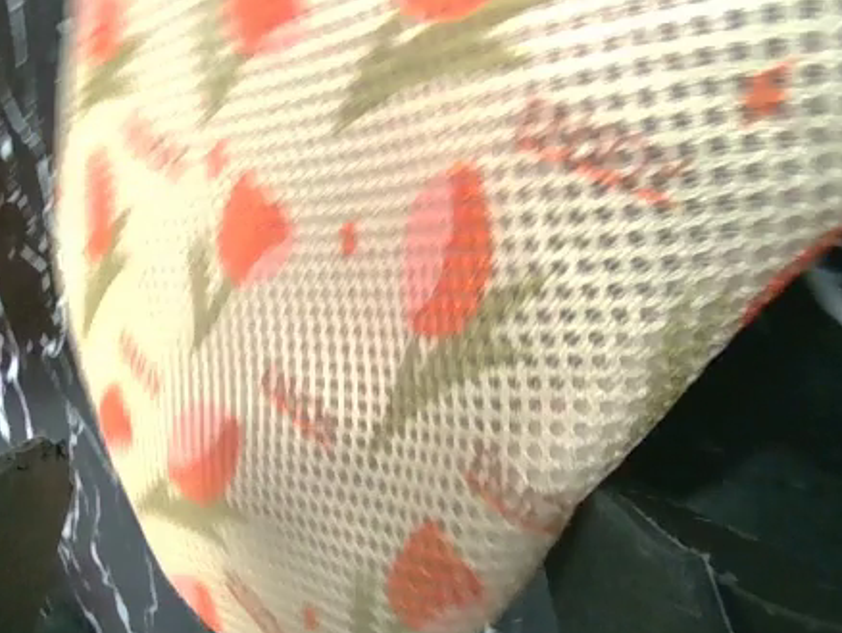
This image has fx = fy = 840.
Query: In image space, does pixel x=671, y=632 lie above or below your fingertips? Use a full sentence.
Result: Pixel x=671, y=632 appears below the fingertips in the photo.
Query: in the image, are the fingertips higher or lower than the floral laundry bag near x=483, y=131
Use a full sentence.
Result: In the image, the fingertips appear lower than the floral laundry bag near x=483, y=131.
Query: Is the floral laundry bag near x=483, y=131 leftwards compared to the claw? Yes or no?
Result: No
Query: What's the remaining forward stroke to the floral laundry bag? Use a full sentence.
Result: Along where the gripper points, the separation between its tips and the floral laundry bag is 2.0 cm.
